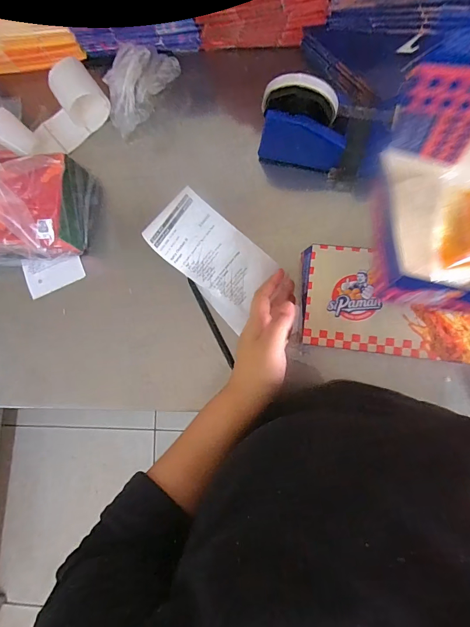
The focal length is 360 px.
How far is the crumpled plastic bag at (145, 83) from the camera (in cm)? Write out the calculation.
Endpoints: (175, 56), (120, 133)
Actual span ≈ 12.0 cm
Span in the image = √((175 − 120)² + (133 − 56)²) = 95 px
Depth = focal length × actual span ÷ span in the image = 360 × 12.0 ÷ 95 = 45.5 cm
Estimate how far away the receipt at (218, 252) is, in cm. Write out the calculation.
Endpoints: (152, 221), (248, 317)
Actual span ≈ 16.0 cm
Span in the image = √((248 − 152)² + (317 − 221)²) = 136 px
Depth = focal length × actual span ÷ span in the image = 360 × 16.0 ÷ 136 = 42.4 cm
